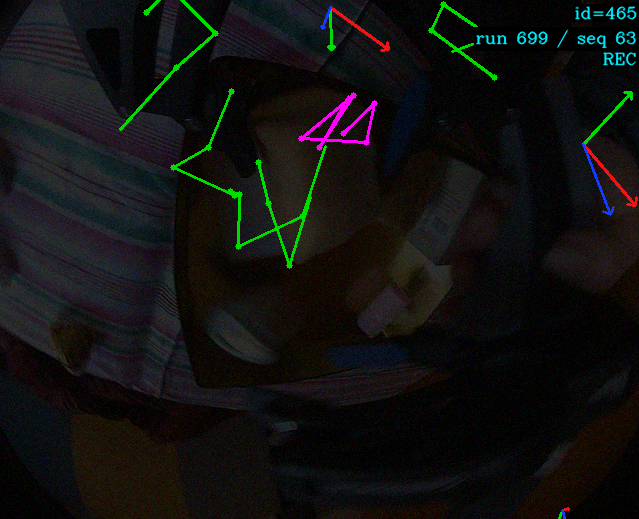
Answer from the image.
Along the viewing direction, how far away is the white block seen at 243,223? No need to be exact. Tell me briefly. It's about 0.16 m away.
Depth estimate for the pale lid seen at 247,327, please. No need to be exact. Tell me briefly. 0.17 m, roughly.
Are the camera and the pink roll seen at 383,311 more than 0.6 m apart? no
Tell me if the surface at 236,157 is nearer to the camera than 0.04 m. no
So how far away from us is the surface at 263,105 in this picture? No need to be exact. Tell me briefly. Close to 0.10 m.
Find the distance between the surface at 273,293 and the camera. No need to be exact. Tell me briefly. I'd estimate 0.20 m.
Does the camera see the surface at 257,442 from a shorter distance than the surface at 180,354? no
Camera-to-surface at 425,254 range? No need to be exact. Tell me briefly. 0.22 m from the camera.
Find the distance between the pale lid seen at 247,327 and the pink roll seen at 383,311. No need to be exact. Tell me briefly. 0.17 m
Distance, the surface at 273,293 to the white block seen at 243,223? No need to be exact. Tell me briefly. That's roughly 0.07 m.
